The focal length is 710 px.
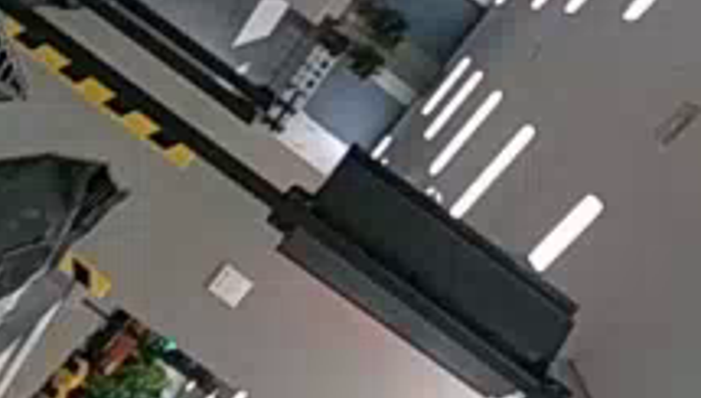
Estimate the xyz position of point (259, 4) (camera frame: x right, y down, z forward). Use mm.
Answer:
(-779, -1606, 5986)

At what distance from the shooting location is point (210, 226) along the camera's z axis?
7.795 ft

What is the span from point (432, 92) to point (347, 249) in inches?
332.18

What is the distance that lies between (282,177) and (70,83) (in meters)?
0.814

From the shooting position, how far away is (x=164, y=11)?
373.5cm

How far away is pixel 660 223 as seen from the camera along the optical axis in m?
3.645

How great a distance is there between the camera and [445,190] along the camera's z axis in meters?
7.075

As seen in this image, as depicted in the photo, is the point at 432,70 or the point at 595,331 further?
the point at 432,70

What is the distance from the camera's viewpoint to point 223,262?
240.7cm

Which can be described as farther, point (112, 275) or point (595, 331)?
point (595, 331)

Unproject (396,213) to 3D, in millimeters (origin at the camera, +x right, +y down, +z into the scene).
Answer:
(103, 38, 1715)

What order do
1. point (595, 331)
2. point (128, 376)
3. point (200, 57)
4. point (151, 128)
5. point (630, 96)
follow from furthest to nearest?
point (128, 376) > point (630, 96) > point (595, 331) > point (200, 57) > point (151, 128)

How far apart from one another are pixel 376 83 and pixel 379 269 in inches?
334.12

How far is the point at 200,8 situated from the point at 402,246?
3155mm

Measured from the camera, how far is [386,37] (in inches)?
386.90

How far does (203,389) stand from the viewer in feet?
24.731

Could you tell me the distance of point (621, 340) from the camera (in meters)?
3.231

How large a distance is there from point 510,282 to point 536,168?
158.51 inches

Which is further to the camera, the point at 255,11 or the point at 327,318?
the point at 255,11

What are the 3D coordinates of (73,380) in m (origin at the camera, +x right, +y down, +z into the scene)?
(-3.065, 1.993, 7.362)

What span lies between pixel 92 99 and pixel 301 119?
778.9 centimetres

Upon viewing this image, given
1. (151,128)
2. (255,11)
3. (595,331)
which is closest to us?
(151,128)

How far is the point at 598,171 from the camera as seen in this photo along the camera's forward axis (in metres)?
4.702
